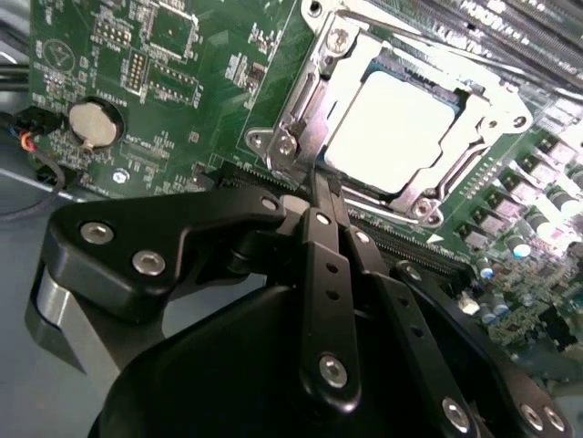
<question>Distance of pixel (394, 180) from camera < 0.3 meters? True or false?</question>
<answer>True</answer>
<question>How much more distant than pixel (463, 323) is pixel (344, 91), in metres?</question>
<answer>0.036</answer>
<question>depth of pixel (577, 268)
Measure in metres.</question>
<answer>0.190</answer>
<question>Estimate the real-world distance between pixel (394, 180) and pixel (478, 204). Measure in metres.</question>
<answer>0.047</answer>
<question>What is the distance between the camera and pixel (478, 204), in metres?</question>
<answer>0.171</answer>
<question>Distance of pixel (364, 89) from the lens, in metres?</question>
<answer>0.135</answer>
